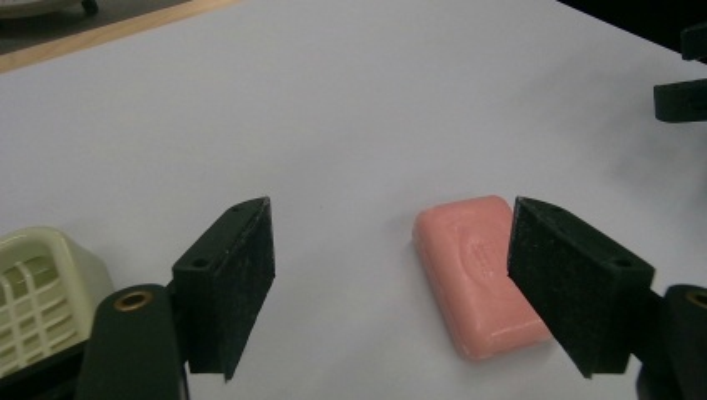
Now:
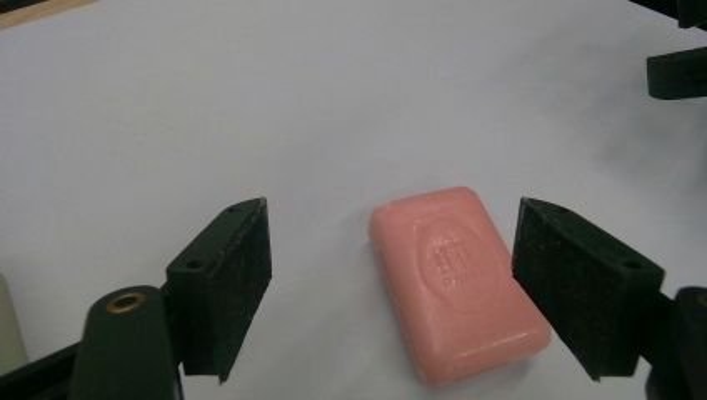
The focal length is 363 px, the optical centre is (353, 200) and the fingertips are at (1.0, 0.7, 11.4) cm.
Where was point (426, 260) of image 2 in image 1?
[467, 254]
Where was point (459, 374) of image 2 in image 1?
[497, 348]
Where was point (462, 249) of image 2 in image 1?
[497, 246]
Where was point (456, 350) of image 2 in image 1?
[495, 328]
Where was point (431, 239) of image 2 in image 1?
[470, 237]
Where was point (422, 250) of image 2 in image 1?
[463, 247]
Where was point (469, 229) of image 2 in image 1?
[501, 230]
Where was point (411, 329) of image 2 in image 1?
[456, 311]
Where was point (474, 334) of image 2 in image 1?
[509, 315]
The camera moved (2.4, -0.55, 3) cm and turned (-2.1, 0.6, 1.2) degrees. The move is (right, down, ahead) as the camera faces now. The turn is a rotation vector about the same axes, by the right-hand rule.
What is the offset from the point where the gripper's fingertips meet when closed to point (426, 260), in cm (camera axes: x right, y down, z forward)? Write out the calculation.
In image 1: (467, 254)
Lens distortion: small
With the camera's turn undone = (467, 254) rotated by (2.1, -0.6, -1.2) degrees = (463, 238)
Parallax in x = 463 − 426 = 37 px
Pixels from centre = 463 − 353 = 110 px
Depth = (focal length × move right − pixels from centre × move ahead) ÷ parallax = (363 × 2.4 − 110 × 3) ÷ 37 = (871.2 − 330) ÷ 37 = 541.2 ÷ 37 = 14.6 cm
Right of the camera = (x − centre x) × depth ÷ focal length = (426 − 353) × 14.6 ÷ 363 = 2.9 cm
Down from the camera = (y − centre y) × depth ÷ focal length = (260 − 200) × 14.6 ÷ 363 = 2.4 cm
From the fingertips = (right, down, depth) − fingertips = (2.9, 2.4, 14.6) − (1.0, 0.7, 11.4) = (1.9, 1.7, 3.2) cm
Is that point where the fingertips would close? no
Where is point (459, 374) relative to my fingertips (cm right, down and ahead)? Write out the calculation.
In image 1: (497, 348)
Lens distortion: small
With the camera's turn undone = (497, 348) rotated by (2.1, -0.6, -1.2) degrees = (494, 329)
Parallax in y = 329 − 374 = -45 px
Pixels from centre = 329 − 200 = 129 px
Depth = (focal length × move down − pixels from centre × move ahead) ÷ parallax = (363 × (-0.55) − 129 × 3) ÷ (-45) = (-199.65 − 387) ÷ (-45) = -586.65 ÷ (-45) = 13.0 cm
Right of the camera = (x − centre x) × depth ÷ focal length = (459 − 353) × 13.0 ÷ 363 = 3.8 cm
Down from the camera = (y − centre y) × depth ÷ focal length = (374 − 200) × 13.0 ÷ 363 = 6.2 cm
From the fingertips = (right, down, depth) − fingertips = (3.8, 6.2, 13.0) − (1.0, 0.7, 11.4) = (2.8, 5.5, 1.6) cm
Is that point where the fingertips would close? no
